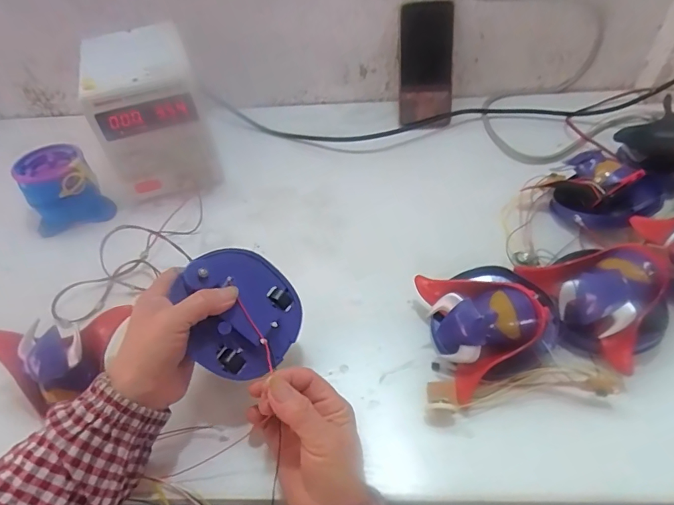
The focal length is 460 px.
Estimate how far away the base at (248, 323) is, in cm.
38.9
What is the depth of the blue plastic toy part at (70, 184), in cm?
57.8
